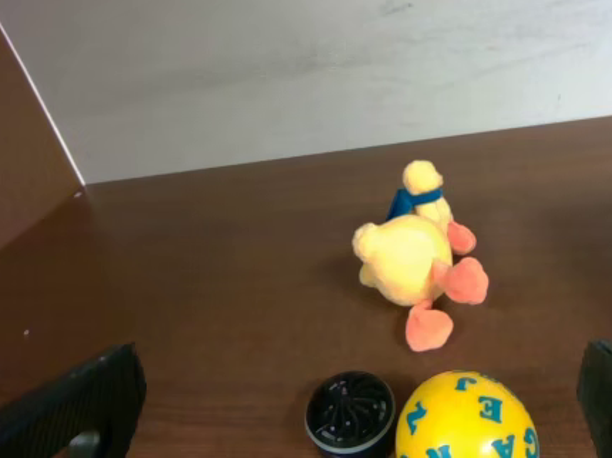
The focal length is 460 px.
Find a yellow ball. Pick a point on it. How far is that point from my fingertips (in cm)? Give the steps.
Where the fingertips would meet: pixel (360, 366), depth ≈ 9.5 cm
Yellow ball: pixel (466, 420), depth ≈ 20.8 cm
Forward = object depth − fingertip depth = 20.8 − 9.5 = 11.3 cm
Right of the fingertips ≈ 4.7 cm
Down from the fingertips ≈ 6.5 cm
Distance = √(forward² + right² + down²) = √(11.3² + 4.7² + 6.5²) = 13.9 cm
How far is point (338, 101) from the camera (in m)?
0.62
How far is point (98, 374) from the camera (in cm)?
8.1
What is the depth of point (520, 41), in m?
0.55
